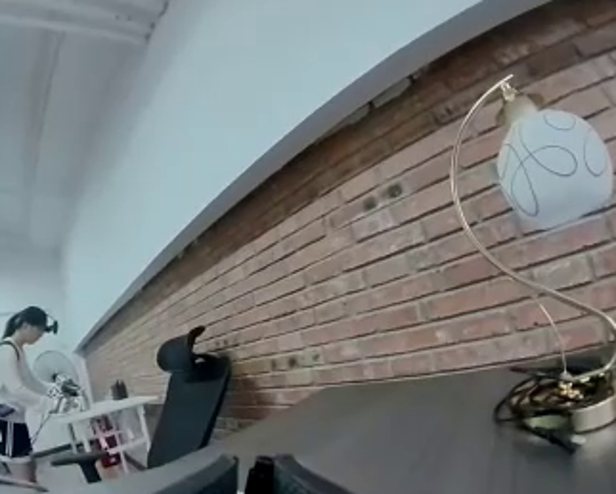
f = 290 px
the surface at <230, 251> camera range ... 109.7 cm
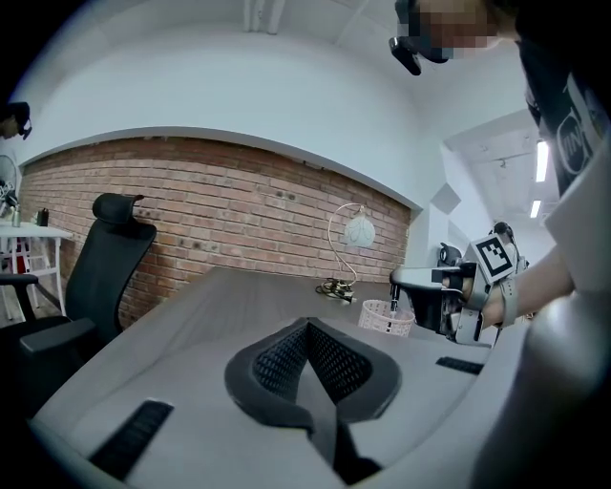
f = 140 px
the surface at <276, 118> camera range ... 62.2 cm
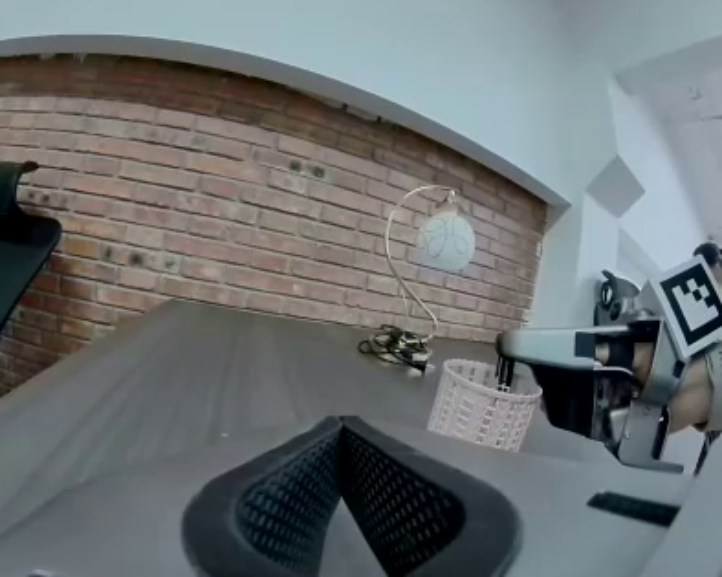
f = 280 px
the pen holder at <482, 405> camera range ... 19.3 cm
